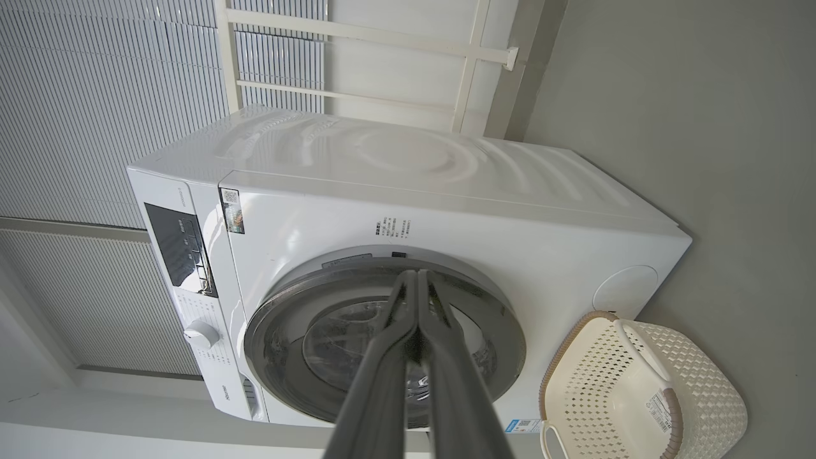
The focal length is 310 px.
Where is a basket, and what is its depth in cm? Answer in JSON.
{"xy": [612, 395], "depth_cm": 61.8}
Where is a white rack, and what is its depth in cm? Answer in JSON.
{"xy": [382, 38], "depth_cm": 110.7}
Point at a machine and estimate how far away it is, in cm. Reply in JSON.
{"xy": [447, 210], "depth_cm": 43.0}
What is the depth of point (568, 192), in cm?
55.8
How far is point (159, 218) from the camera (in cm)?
42.9
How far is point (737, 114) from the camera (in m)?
0.433
